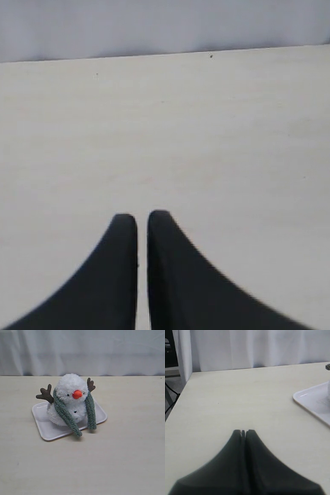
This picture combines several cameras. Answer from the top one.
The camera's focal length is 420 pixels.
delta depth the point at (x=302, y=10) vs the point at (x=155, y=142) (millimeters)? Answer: 202 mm
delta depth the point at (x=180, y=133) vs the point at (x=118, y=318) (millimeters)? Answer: 443 mm
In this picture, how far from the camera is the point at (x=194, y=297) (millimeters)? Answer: 74 mm
